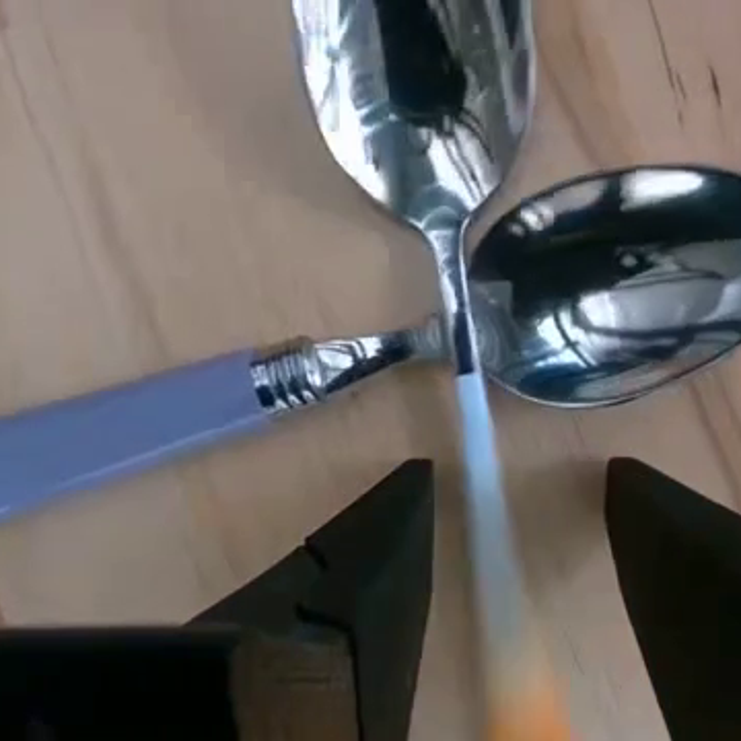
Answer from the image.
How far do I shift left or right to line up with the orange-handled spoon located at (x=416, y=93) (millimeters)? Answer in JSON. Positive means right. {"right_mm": -18}
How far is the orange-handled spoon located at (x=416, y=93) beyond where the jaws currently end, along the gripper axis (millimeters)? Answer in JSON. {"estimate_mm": 14}
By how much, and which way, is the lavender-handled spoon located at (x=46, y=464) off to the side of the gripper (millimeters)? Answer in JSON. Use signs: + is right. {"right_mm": -80}
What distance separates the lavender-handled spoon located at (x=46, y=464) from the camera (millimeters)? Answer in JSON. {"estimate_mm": 109}
